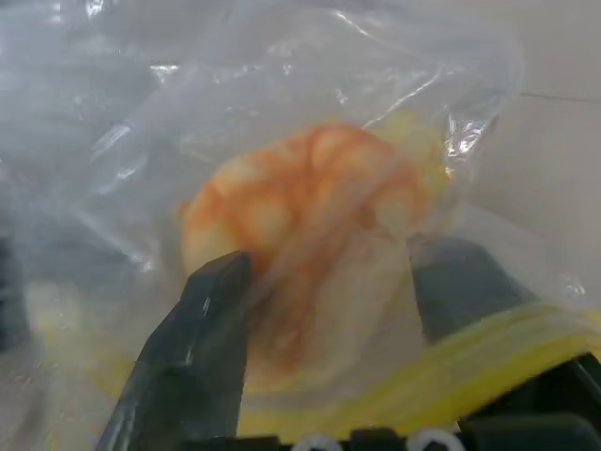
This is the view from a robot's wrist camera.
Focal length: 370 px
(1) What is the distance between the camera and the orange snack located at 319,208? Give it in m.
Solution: The z-distance from the camera to the orange snack located at 319,208 is 0.103 meters.
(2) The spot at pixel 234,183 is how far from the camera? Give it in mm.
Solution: The spot at pixel 234,183 lies at roughly 108 millimeters from the camera.
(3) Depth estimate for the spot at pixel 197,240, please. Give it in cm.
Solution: In camera coordinates, the spot at pixel 197,240 has a depth of 10.5 centimeters.
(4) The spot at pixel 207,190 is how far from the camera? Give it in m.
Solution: The range from the camera to the spot at pixel 207,190 is 0.111 meters.
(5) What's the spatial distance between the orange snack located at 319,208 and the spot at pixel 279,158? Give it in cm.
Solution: Straight-line distance, the orange snack located at 319,208 to the spot at pixel 279,158: 2.1 centimeters.
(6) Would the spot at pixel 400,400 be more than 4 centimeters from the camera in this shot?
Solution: yes
